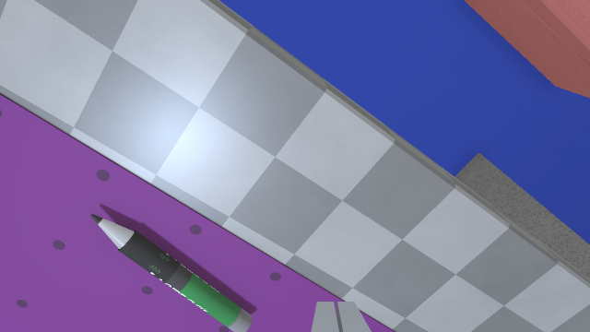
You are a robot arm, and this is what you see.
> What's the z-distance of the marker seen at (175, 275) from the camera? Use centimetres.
21.3
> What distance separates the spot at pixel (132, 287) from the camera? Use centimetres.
23.2
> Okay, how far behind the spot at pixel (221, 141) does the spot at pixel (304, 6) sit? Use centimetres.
70.5
